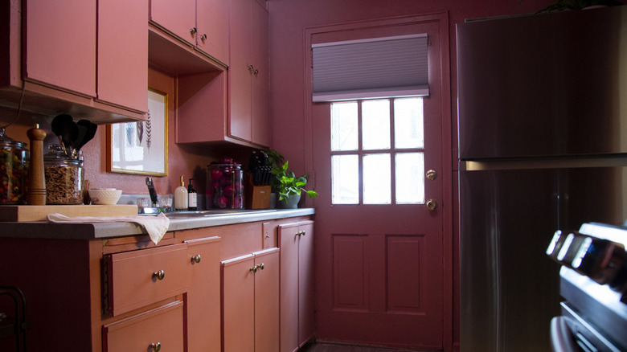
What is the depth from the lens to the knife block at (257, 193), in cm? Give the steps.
Edges: (248, 172), (248, 209)
Real size across the view ≈ 23.8 cm
Apparent size = 209 − 172 = 37 px
Focal length ≈ 420 px
Distance from the camera = focal length × real size ÷ apparent size = 420 × 23.8 ÷ 37 = 270.2 cm
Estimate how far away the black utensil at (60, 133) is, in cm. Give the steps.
Edges: (70, 116), (64, 153)
Real size across the view ≈ 12.9 cm
Apparent size = √((70 − 64)² + (153 − 116)²) = 37 px
Distance from the camera = focal length × real size ÷ apparent size = 420 × 12.9 ÷ 37 = 146.4 cm
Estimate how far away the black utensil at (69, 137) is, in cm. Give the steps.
Edges: (72, 120), (68, 154)
Real size across the view ≈ 11.8 cm
Apparent size = √((72 − 68)² + (154 − 120)²) = 34 px
Distance from the camera = focal length × real size ÷ apparent size = 420 × 11.8 ÷ 34 = 145.8 cm
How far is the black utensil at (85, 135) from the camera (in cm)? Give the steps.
Edges: (79, 120), (79, 150)
Real size across the view ≈ 10.9 cm
Apparent size = 150 − 120 = 30 px
Distance from the camera = focal length × real size ÷ apparent size = 420 × 10.9 ÷ 30 = 152.6 cm
